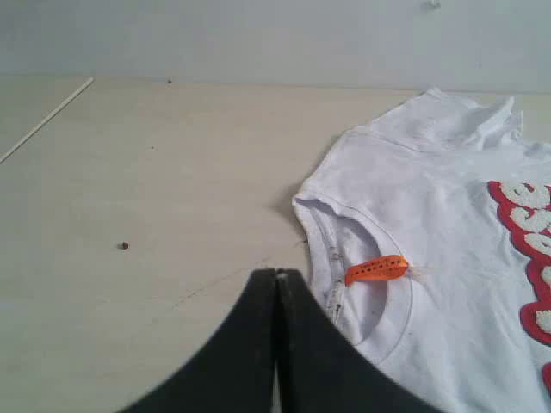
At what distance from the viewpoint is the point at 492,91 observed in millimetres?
660

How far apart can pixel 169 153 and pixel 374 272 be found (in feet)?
0.96

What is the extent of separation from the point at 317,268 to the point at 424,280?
3.36 inches

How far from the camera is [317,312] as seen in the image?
3.59 inches

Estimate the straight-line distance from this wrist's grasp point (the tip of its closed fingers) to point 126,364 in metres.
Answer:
0.21

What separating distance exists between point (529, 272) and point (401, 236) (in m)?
0.10

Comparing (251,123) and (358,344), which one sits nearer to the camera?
(358,344)

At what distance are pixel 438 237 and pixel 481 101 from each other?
33.9 cm

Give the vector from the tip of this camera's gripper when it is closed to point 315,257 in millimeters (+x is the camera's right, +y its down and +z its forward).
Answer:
(34, 29, 245)

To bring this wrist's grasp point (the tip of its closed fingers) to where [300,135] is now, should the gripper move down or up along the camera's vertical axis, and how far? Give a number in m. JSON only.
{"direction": "up", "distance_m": 0.099}

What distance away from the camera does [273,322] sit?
0.307 ft

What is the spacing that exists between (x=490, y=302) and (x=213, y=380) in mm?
315

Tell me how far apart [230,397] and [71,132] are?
560 mm

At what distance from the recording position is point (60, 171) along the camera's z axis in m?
0.48

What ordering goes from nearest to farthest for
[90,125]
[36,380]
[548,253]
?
[36,380] → [548,253] → [90,125]

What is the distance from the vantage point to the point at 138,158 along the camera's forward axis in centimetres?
49.9

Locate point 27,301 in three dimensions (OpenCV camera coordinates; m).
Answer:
(-0.190, 0.088, 0.329)

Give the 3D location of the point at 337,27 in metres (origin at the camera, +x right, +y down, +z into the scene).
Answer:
(0.092, -0.231, 0.616)

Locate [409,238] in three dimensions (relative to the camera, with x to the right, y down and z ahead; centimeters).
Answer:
(12.2, 4.6, 38.4)

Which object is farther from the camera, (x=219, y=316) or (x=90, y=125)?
(x=90, y=125)

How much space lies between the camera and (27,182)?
0.46 metres

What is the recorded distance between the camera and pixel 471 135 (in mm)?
540

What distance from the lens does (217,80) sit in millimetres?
684

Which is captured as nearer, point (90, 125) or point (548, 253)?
point (548, 253)

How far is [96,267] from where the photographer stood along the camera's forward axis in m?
0.36

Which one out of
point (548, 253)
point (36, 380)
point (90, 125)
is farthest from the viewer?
point (90, 125)

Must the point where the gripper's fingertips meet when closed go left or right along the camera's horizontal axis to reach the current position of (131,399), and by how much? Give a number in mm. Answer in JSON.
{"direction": "left", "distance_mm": 90}
